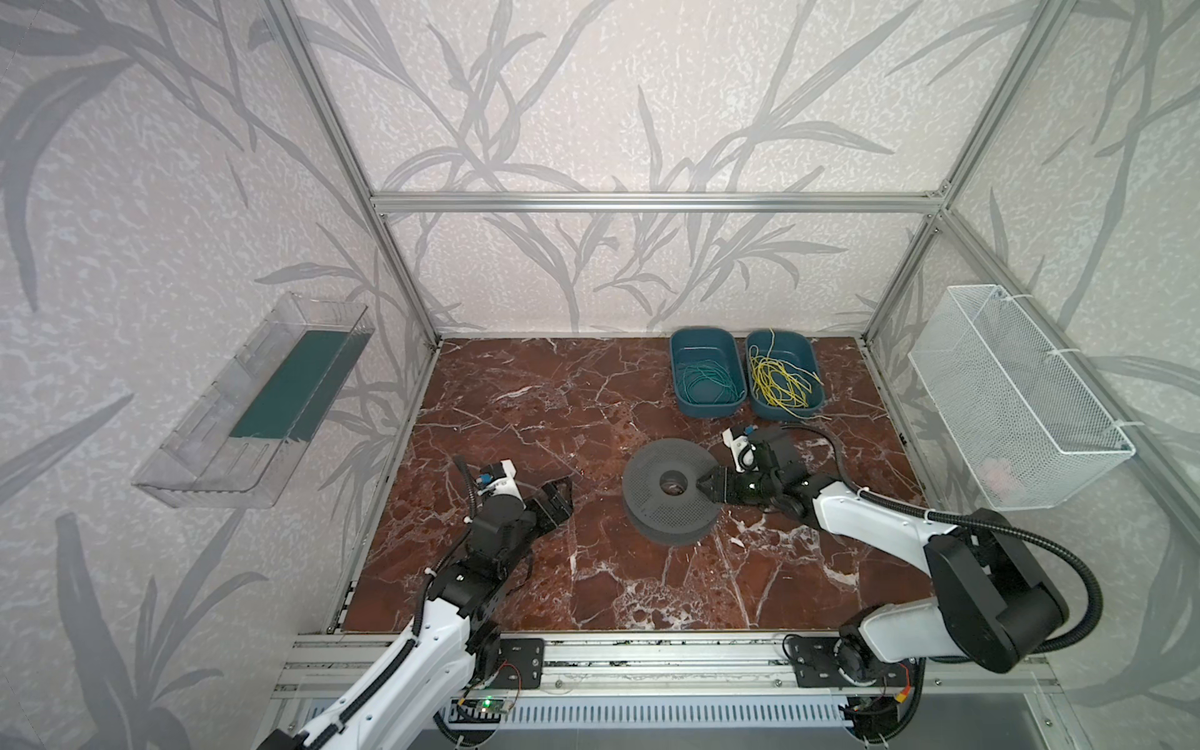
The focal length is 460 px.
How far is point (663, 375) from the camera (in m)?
1.16
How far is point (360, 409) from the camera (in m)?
0.97
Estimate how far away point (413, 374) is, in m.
1.20
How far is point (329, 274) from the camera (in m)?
0.87
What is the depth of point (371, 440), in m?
1.01
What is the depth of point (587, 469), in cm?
98.8
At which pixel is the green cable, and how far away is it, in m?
(702, 387), 1.139 m
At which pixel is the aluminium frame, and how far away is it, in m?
(418, 300), 1.157 m
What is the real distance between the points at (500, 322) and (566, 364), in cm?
23.3
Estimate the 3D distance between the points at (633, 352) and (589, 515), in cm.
45.3
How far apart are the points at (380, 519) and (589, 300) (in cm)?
68.3
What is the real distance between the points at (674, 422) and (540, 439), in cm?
30.8
